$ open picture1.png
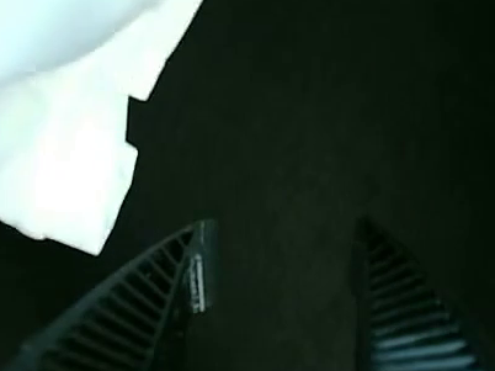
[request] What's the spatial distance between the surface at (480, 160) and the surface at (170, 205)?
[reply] Estimated: 0.119 m.
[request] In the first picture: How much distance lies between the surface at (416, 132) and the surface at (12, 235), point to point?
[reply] Straight line: 0.167 m.
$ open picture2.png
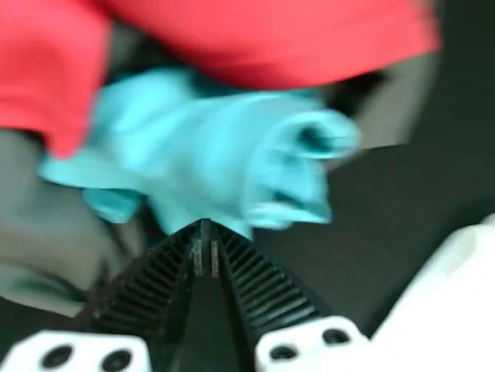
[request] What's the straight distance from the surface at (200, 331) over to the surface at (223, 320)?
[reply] About 0.017 m.
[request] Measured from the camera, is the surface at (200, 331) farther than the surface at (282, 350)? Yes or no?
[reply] yes
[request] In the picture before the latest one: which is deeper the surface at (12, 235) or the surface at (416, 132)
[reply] I think the surface at (12, 235).
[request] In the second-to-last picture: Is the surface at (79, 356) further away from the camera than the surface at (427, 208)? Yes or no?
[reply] no
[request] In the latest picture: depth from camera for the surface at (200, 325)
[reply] Approximately 0.208 m.
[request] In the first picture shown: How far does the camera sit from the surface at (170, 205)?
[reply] Looks like 0.222 m.
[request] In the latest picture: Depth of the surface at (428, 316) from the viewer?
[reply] Roughly 0.188 m from the viewpoint.
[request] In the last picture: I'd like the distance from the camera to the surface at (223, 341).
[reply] I'd estimate 0.205 m.
